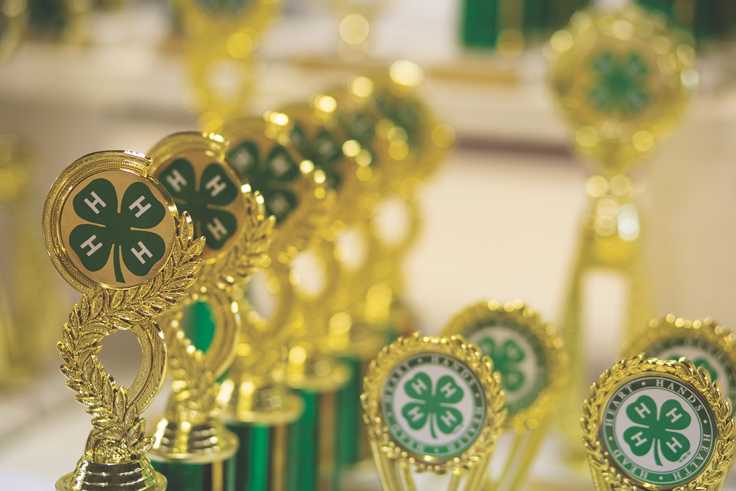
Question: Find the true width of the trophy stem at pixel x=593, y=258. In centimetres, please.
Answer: 4.8

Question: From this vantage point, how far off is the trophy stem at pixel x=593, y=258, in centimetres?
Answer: 86.2

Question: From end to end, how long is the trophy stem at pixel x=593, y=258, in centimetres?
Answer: 15.7

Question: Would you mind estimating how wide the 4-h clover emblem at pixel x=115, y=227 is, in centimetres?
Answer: 4.9

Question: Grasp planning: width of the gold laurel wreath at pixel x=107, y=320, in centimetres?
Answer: 4.3

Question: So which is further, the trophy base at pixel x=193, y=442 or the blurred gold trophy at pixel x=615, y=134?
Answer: blurred gold trophy

